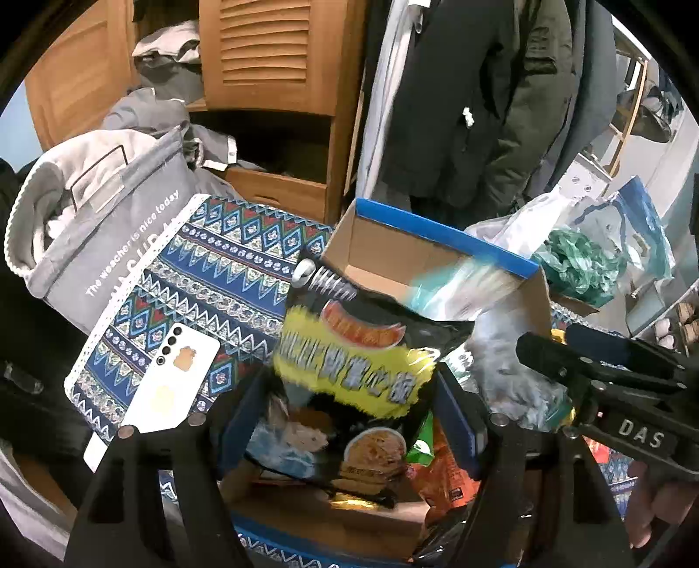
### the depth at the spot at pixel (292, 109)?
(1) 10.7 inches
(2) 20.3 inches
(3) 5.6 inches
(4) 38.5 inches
(2) 20.3 inches

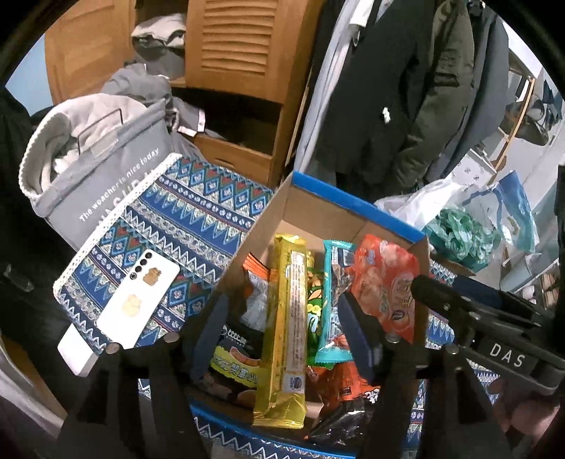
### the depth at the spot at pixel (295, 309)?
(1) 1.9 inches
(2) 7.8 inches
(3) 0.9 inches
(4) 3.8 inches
(2) 7.8 inches

